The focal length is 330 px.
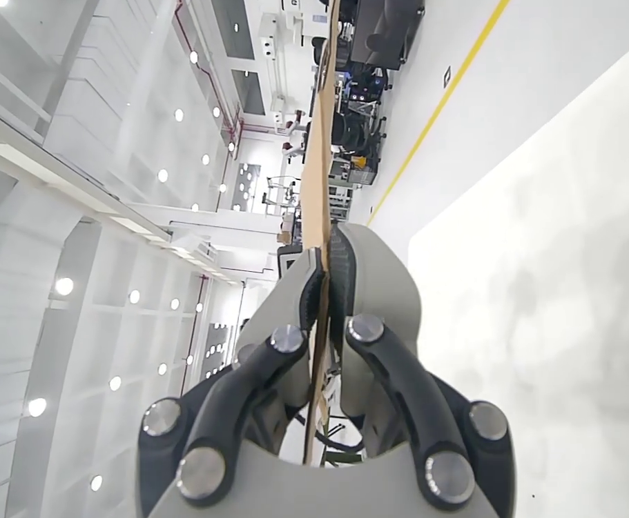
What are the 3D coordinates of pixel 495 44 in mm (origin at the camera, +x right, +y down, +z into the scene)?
(918, -1106, 1536)

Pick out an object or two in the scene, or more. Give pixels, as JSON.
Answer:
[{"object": "cardboard", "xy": [316, 172]}]

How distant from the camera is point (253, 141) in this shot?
762.2 centimetres

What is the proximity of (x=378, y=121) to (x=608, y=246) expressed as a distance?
3798mm

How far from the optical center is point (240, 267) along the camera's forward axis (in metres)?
7.699

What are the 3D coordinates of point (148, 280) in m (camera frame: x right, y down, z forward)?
(-3.101, 0.392, 6.179)

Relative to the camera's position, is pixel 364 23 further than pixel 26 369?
No

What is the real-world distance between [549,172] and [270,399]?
0.356 meters

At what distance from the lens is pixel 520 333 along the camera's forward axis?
33.8 centimetres

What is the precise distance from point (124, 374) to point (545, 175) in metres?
6.652

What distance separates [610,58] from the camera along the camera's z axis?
85.4cm

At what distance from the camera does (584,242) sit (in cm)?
25.8

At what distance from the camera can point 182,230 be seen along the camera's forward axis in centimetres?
609.2

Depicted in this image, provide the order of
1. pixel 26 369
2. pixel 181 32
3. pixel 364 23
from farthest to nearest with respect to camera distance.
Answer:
pixel 181 32, pixel 26 369, pixel 364 23

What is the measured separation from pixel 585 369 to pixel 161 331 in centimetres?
723.0

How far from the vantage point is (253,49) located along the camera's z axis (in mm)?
7087

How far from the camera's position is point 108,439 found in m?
5.220

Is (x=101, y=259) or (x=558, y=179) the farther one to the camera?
(x=101, y=259)
